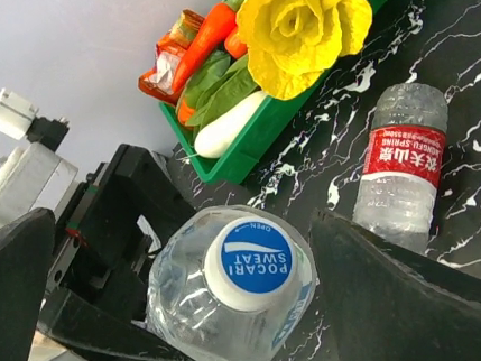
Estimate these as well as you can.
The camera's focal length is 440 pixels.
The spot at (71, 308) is 312 millimeters above the table.
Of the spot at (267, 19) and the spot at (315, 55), the spot at (315, 55) is lower.
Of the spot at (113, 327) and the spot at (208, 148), the spot at (208, 148) is lower.
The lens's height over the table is 407 millimeters.
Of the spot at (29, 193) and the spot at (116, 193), the spot at (29, 193) is higher.
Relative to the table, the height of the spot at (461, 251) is 0 millimeters.
